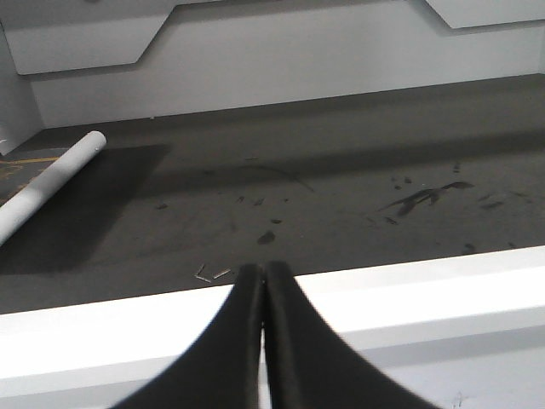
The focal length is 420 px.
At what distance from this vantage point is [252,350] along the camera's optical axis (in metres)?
0.074

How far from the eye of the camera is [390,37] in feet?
3.183

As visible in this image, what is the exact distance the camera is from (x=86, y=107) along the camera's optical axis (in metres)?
0.988

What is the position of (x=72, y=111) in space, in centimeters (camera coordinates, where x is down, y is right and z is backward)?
(-17.7, -45.0, -98.9)

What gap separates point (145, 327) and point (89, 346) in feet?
0.131

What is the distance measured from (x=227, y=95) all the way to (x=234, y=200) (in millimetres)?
523

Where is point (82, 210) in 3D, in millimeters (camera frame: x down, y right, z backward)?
(32, -238, -551)

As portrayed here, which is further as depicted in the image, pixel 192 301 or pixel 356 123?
pixel 356 123

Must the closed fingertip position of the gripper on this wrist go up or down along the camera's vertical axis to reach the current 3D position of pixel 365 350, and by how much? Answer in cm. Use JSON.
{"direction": "down", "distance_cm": 9.1}

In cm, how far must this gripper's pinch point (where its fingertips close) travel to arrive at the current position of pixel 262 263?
27.4

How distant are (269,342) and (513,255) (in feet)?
1.058

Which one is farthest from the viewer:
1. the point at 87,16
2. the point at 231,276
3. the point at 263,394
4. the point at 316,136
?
the point at 87,16

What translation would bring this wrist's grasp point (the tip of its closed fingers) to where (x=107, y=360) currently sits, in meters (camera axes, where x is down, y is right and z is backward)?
(0.092, -0.109, -0.172)

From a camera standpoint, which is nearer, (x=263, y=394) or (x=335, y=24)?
(x=263, y=394)

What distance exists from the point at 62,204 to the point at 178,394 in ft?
1.907

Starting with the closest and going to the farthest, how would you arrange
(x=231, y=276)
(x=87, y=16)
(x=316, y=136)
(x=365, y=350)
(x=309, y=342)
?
(x=309, y=342) → (x=365, y=350) → (x=231, y=276) → (x=316, y=136) → (x=87, y=16)

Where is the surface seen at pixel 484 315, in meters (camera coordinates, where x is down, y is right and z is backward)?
(0.093, 0.158, -0.301)

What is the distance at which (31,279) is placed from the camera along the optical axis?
413 mm

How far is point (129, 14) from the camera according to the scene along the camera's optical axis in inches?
35.22

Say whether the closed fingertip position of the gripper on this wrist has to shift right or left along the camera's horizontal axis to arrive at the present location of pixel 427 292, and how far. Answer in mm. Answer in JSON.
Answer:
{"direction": "right", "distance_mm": 124}

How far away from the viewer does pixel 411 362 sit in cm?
32.2

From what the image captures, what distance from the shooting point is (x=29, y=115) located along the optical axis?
94.0cm

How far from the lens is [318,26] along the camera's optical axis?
948 millimetres

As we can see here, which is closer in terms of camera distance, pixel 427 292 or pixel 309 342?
pixel 309 342

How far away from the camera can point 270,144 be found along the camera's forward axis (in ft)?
2.412

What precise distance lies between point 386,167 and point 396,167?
0.045ft

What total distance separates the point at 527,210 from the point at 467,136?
25.1 centimetres
